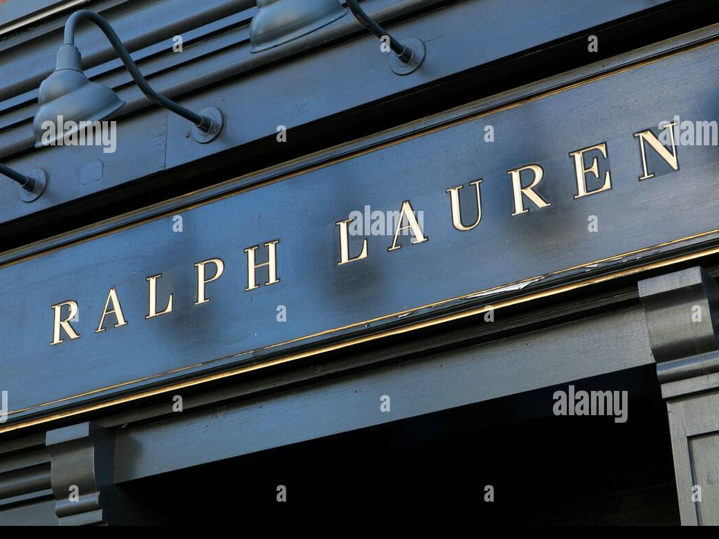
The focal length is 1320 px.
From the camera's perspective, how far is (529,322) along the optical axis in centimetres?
514

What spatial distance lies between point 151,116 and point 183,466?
5.63 feet

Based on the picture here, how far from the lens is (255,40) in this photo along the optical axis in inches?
195

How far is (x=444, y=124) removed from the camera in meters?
5.61

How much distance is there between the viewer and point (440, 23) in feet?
18.7

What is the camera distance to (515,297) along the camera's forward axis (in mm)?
5115

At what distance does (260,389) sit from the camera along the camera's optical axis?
5671 mm

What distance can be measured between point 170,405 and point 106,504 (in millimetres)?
519

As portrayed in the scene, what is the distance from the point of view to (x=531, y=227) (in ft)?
17.2

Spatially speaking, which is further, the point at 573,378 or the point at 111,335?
the point at 111,335

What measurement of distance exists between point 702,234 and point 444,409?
1.23 metres

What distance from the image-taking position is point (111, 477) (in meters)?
5.90

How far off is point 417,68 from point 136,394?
1888 millimetres

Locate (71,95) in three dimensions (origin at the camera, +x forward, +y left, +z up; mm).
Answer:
(5327, 1159, 700)

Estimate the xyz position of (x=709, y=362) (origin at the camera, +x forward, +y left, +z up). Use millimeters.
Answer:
(4686, -1250, -334)

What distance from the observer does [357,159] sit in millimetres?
5782

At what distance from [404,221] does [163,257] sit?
1.23m

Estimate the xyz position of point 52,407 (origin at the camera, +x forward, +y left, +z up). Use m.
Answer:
(6.05, 1.40, -0.63)

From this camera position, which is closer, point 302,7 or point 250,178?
point 302,7

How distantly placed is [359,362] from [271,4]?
4.98 feet
